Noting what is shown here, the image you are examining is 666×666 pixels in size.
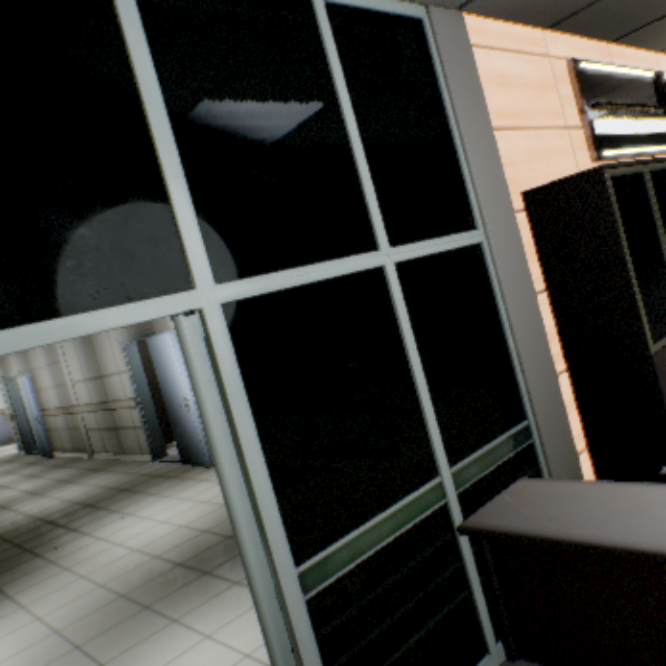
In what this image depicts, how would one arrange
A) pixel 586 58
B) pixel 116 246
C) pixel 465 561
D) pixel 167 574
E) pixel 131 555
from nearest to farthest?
1. pixel 116 246
2. pixel 465 561
3. pixel 586 58
4. pixel 167 574
5. pixel 131 555

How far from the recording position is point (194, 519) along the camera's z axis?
6.94 meters

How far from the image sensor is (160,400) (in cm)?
1196

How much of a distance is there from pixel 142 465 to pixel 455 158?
30.3 ft

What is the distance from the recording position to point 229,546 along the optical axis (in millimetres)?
5769

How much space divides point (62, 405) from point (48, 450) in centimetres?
148

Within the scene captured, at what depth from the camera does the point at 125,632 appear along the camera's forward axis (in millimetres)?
4682

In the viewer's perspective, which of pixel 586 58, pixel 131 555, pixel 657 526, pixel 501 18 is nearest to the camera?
pixel 657 526

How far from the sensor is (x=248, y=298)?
93.9 inches

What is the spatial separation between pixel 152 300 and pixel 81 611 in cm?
420

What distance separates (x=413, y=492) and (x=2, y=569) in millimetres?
6236

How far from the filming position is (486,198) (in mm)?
3287

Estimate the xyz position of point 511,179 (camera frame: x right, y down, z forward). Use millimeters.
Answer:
(1076, -921, 3509)

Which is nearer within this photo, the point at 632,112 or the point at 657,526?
the point at 657,526

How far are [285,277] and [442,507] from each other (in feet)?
4.31

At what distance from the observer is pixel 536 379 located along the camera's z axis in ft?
11.0

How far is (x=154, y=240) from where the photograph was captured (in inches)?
86.3

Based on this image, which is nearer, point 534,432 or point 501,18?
point 534,432

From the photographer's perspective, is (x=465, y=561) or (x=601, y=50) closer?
(x=465, y=561)

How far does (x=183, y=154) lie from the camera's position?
7.53 ft

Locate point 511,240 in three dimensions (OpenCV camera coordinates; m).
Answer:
(1.03, -0.53, 3.38)

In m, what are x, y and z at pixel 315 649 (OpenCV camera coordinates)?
(-0.04, 1.16, 2.35)

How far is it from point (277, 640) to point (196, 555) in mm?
3759
